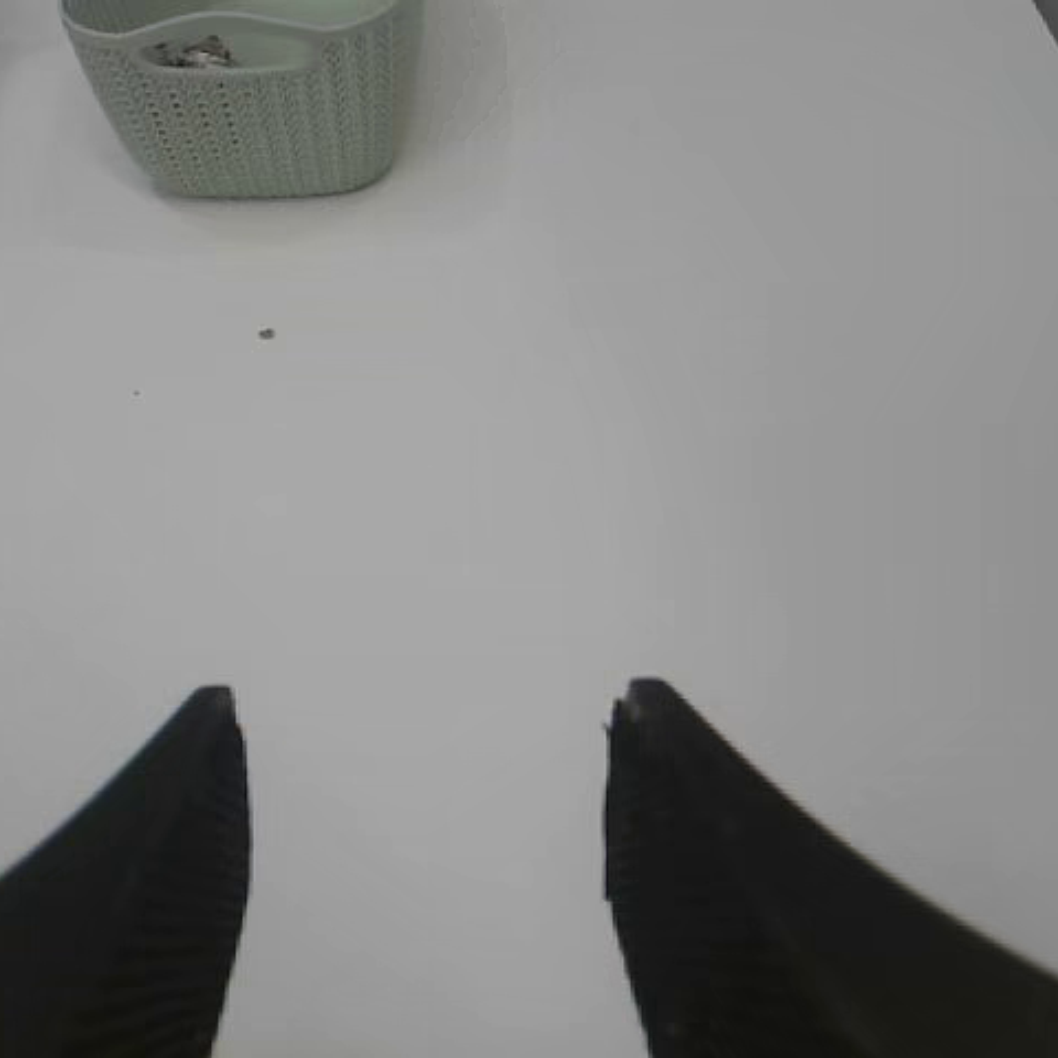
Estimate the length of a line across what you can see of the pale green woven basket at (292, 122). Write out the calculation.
Real size ≈ 13.0 cm
Edge pixels: (100, 99), (402, 99)
Apparent size = 402 - 100 = 302 px
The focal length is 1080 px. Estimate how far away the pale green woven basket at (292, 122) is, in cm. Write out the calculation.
Depth = focal length * real size / apparent size = 1080 * 13.0 / 302 = 46.5 cm
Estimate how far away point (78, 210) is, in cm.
51.7
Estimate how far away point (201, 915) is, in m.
0.10
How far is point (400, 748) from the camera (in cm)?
34.8
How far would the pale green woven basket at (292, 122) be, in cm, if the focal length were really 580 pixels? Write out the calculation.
Depth = focal length * real size / apparent size = 580 * 13.0 / 302 = 25.0 cm
